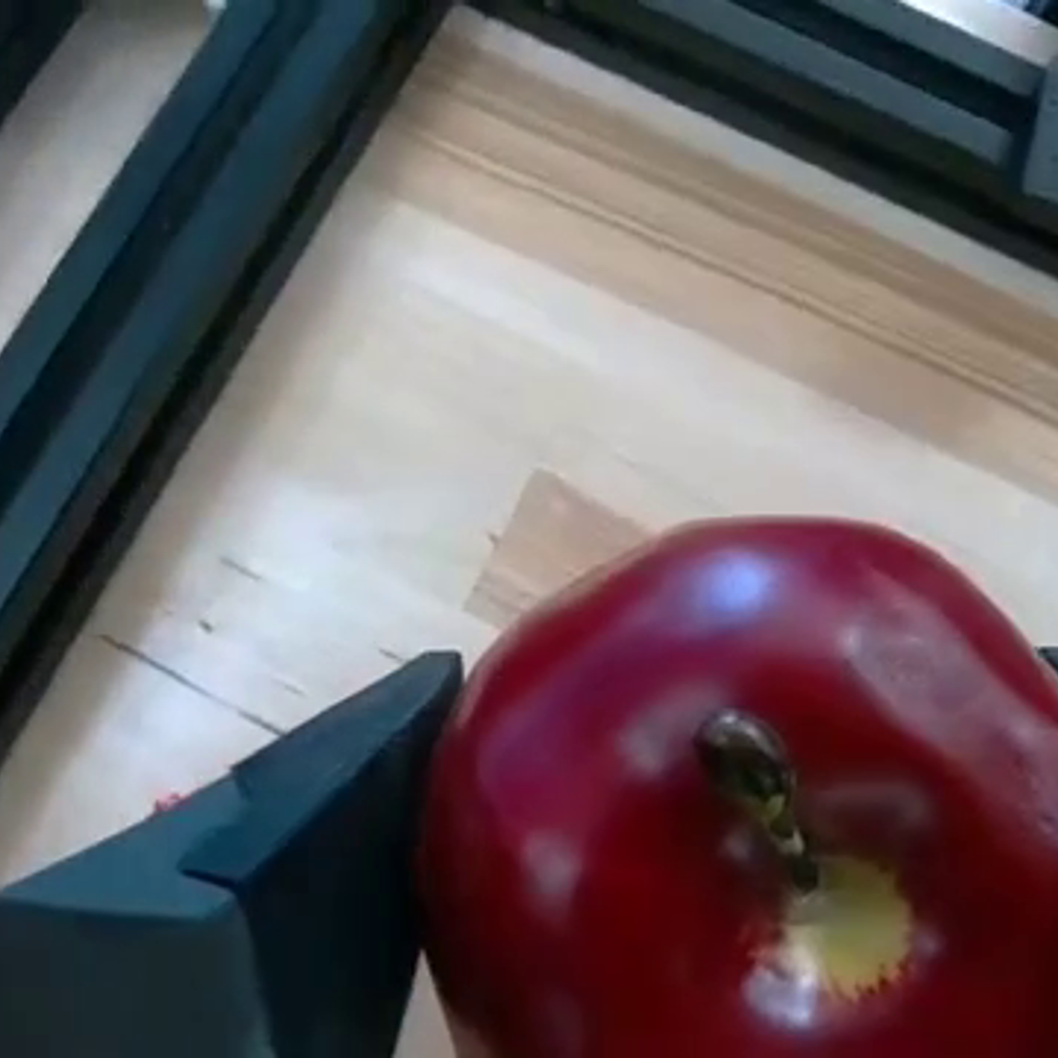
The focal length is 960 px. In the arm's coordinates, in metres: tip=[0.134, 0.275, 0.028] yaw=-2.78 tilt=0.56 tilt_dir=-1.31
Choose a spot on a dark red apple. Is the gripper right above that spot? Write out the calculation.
Dark red apple: at (783, 836)
Going straight down, the gripper lands at: (755, 703)
Gap right in the picture ≈ -0.003 m
Gap up in the picture ≈ -0.012 m
Picture right, in the arm's axes = (cos(yaw), sin(yaw)) = (cos(-2.78), sin(-2.78)) = (-0.935, -0.354)
Picture up, in the arm's axes = (-sin(yaw), cos(yaw)) = (0.354, -0.935)
Move = gap right × picture right + gap up × picture up = -0.003 × (-0.935, -0.354) + (-0.012) × (0.354, -0.935) = (-0.001, 0.012) m
Goal = tip + move = (0.134, 0.275) + (-0.001, 0.012) = (0.133, 0.287) m
Length of the move = √((-0.001)² + 0.012²) = 0.012 m
Lined up (within 0.02 m)? 0.012 < 0.02, so yes
